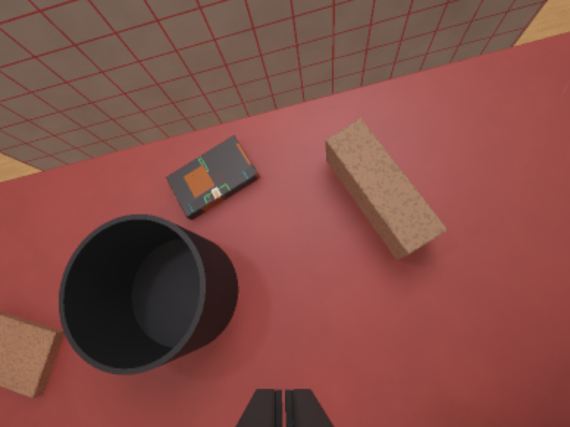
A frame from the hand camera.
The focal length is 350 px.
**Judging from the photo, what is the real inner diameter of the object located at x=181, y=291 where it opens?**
0.091 m

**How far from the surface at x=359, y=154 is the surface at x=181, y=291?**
0.182 m

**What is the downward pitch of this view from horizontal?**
75°

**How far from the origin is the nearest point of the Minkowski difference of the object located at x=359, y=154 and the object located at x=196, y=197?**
0.059 m

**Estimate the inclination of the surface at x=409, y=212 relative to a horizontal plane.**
0°

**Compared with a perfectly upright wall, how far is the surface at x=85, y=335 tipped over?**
0°

